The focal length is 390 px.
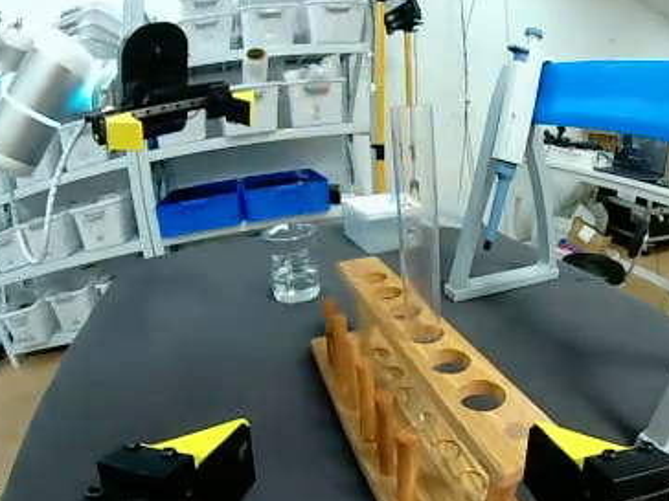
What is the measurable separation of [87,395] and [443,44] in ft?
8.907

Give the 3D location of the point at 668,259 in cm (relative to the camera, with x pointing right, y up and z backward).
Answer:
(265.6, 0.6, -227.0)

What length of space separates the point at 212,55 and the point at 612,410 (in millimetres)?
1913

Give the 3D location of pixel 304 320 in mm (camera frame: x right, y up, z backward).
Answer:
(-34, -75, -419)

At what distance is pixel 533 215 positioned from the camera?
9.065 ft

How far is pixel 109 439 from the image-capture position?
253 mm

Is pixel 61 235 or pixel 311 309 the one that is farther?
pixel 61 235

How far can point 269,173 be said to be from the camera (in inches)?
91.06

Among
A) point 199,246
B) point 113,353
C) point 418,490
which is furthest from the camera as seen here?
point 199,246

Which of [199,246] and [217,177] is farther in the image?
[217,177]

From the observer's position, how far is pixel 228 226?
1.828 m

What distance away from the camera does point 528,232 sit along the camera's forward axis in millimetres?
2814

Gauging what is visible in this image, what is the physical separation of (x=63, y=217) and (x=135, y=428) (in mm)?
1846

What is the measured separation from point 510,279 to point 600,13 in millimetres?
3779

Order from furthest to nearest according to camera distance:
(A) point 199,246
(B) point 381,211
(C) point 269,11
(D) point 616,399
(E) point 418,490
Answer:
(C) point 269,11, (A) point 199,246, (B) point 381,211, (D) point 616,399, (E) point 418,490

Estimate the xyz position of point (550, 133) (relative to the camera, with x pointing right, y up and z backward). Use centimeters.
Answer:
(139.5, 82.5, -221.0)

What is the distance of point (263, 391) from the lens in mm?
306

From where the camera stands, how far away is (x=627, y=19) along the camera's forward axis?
8.374 feet

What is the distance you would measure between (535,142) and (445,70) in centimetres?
234.0

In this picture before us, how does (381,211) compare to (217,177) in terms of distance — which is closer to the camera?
(381,211)

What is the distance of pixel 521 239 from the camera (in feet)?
9.217

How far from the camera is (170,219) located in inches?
68.97

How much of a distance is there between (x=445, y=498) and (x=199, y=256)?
0.610 meters
